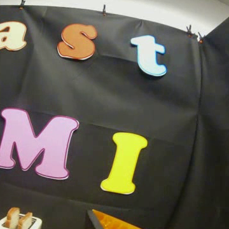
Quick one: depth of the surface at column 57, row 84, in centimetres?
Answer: Estimated at 92.7cm.
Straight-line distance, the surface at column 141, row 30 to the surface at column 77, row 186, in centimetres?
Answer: Close to 101.9cm.
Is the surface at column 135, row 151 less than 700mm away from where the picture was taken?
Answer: no
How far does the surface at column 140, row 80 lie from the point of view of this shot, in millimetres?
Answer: Approximately 1023mm.
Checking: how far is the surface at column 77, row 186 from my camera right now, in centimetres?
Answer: 80.0cm, roughly.
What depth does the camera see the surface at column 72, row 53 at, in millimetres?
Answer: Looks like 1010mm.
